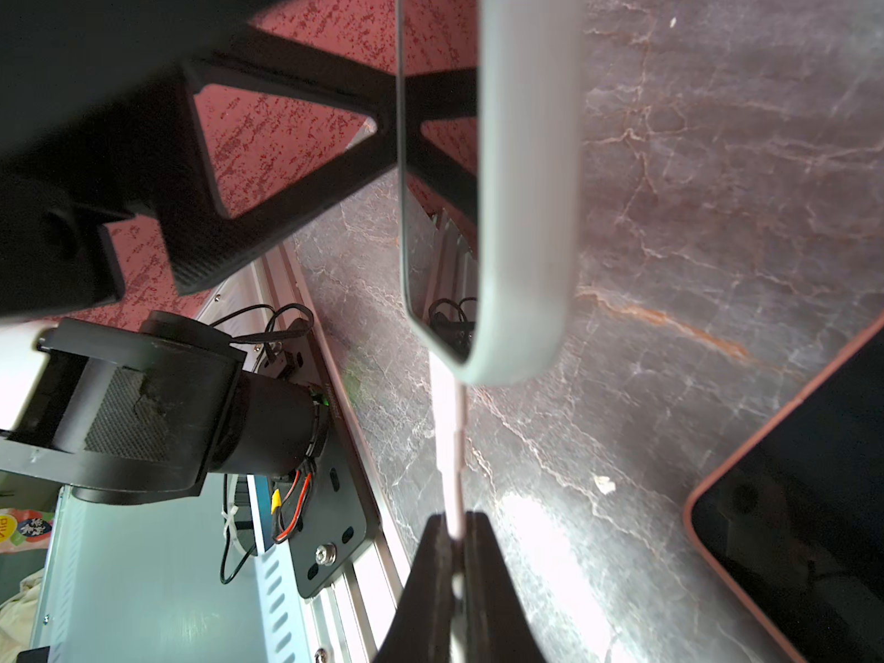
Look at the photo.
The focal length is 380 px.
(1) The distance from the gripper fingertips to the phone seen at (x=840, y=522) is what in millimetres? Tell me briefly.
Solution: Measured at the fingertips, my distance to the phone seen at (x=840, y=522) is 127 mm.
